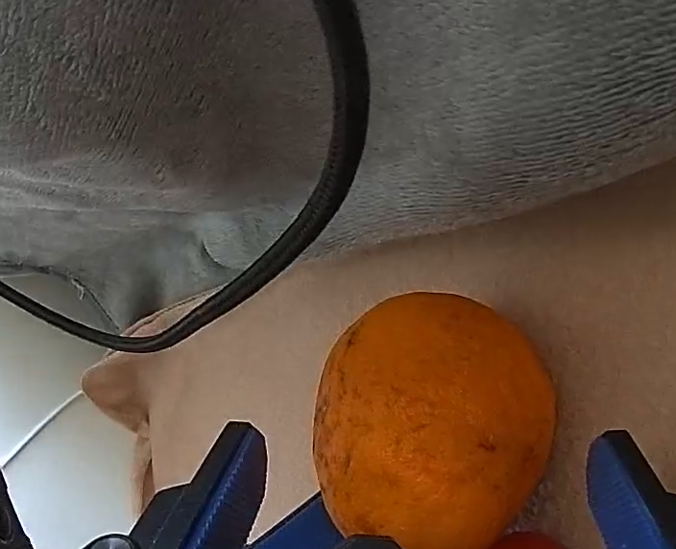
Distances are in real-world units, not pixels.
The estimated distance from the spot at pixel <508, 293> to the spot at pixel <50, 100> is 0.127 metres.
Of the pair the spot at pixel <170, 363> and the spot at pixel <36, 171>, the one farther out is the spot at pixel <170, 363>.
The depth of the spot at pixel <50, 100> is 0.106 metres.
